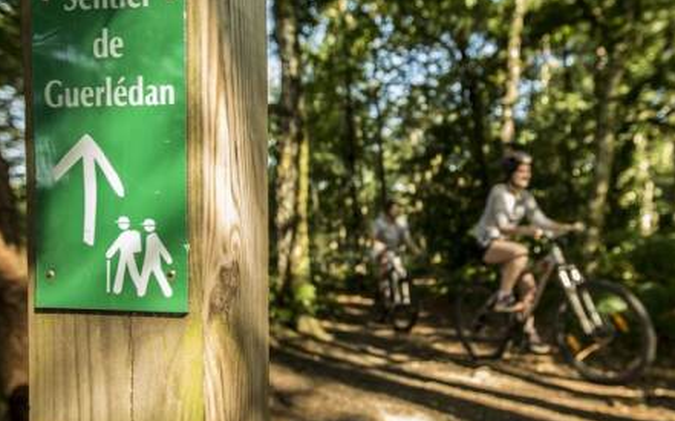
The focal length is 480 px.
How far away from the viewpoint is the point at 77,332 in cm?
113

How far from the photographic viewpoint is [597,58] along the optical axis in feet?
27.0

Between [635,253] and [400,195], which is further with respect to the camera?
[400,195]

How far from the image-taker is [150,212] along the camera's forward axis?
107cm

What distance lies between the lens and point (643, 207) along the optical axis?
9246mm

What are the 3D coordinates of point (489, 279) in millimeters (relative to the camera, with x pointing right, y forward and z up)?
(3062, 9294, -1389)

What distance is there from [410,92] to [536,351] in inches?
381

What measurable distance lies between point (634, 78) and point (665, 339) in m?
4.27

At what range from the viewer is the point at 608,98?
6.56 meters

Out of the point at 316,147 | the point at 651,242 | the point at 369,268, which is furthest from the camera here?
the point at 316,147

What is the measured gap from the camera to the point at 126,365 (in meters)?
1.11

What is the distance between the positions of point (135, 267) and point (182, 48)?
0.48 m

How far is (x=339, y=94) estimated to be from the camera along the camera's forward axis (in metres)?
15.2

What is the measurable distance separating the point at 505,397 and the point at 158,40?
439 centimetres

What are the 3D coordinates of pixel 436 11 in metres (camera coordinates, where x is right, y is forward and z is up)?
(2.29, 10.83, 4.52)

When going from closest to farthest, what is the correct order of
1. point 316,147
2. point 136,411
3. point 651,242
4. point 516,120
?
point 136,411
point 651,242
point 516,120
point 316,147

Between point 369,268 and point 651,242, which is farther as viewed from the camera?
point 369,268

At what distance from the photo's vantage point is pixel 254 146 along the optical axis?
3.95ft

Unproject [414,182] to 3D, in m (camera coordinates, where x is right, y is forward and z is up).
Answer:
(2.16, 13.14, 0.76)

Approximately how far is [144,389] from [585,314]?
4.71m

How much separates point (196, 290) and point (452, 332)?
681cm

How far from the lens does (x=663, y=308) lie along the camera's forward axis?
5408 millimetres
